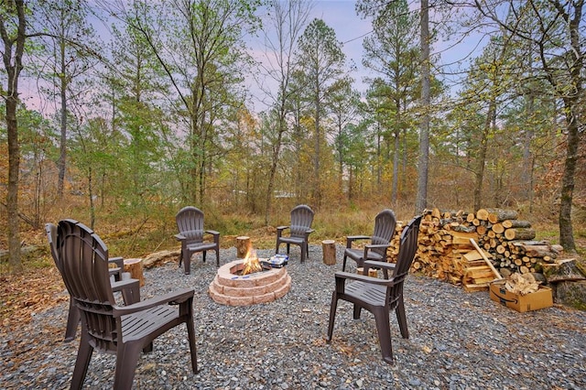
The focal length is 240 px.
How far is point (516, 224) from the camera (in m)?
3.070
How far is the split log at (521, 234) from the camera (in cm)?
303.7
